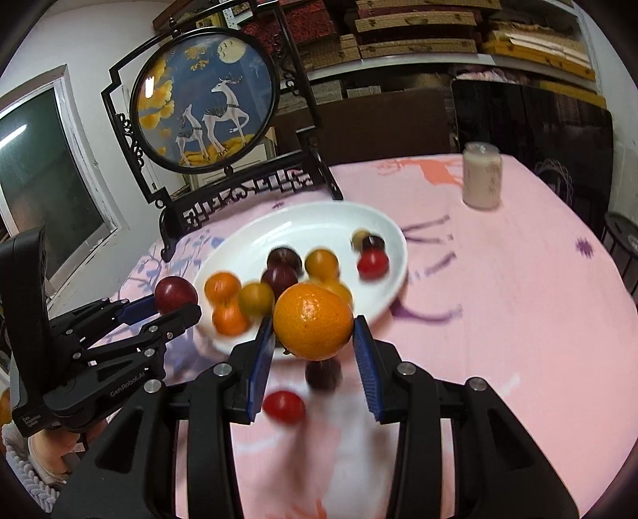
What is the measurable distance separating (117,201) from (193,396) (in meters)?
1.416

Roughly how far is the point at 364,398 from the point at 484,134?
1.060 meters

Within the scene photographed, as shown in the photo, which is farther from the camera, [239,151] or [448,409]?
[239,151]

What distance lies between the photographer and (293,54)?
1.064ft

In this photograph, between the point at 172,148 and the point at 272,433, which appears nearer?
the point at 272,433

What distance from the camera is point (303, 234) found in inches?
13.86

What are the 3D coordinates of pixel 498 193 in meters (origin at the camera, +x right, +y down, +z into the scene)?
(0.267, -0.098, 0.277)

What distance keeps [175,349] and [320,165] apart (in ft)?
1.252

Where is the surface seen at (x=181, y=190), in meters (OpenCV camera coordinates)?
(-0.831, -0.435, 1.312)

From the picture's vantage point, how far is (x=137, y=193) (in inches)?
42.25

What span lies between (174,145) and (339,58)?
85.5 cm

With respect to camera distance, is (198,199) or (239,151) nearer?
(239,151)

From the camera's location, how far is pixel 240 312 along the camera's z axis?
226mm

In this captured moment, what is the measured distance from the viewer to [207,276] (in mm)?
299

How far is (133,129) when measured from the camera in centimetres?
33.7

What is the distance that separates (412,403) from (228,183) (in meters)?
0.486

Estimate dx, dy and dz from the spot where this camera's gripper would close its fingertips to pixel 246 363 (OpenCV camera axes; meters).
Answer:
(-0.027, 0.001, -0.047)

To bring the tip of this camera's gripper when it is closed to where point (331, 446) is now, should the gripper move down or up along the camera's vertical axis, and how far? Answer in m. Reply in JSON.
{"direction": "down", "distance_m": 0.098}

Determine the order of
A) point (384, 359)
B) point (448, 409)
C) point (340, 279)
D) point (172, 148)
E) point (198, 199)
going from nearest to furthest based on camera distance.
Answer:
point (448, 409) → point (384, 359) → point (340, 279) → point (172, 148) → point (198, 199)

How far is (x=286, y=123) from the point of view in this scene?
1.065m

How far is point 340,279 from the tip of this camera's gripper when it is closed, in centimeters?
14.3

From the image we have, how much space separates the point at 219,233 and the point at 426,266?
374 mm

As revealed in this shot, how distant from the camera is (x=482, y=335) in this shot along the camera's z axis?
6.56 inches

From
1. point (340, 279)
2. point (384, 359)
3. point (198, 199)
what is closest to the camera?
point (384, 359)

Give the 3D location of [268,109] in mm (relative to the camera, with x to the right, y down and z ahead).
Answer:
(-89, -283, 391)

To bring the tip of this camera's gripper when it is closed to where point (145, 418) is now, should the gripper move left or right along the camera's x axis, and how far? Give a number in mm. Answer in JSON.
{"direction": "left", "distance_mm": 50}

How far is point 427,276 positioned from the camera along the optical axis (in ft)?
0.779
